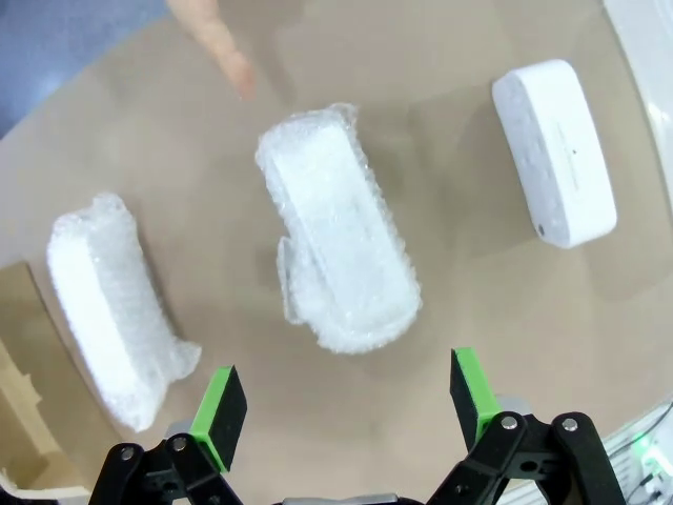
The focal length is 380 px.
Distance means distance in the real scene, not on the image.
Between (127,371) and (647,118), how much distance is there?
1.725 ft

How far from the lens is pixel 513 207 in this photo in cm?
30.1

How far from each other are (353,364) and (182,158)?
233 mm

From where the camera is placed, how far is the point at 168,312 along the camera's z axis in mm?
324

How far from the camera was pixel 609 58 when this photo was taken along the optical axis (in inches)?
10.59

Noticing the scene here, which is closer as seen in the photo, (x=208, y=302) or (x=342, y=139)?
(x=342, y=139)

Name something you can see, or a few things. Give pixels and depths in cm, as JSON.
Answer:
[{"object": "smooth unwrapped clock", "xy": [555, 150], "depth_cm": 22.4}]

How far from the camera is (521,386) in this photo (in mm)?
331

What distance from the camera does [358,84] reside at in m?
0.286

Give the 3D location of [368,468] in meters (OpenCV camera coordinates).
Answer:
(0.030, 0.215, 0.351)

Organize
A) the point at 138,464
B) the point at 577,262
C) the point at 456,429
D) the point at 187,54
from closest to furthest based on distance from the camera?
1. the point at 138,464
2. the point at 187,54
3. the point at 577,262
4. the point at 456,429

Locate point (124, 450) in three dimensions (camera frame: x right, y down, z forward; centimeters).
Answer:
(-6.1, 5.5, 8.7)

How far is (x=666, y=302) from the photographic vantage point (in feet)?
1.023

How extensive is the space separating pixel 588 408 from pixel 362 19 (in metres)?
0.450

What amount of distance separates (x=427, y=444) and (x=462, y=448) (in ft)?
0.128

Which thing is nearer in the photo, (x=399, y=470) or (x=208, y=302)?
(x=208, y=302)

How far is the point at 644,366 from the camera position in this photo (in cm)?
32.7

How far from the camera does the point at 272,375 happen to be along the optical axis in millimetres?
332
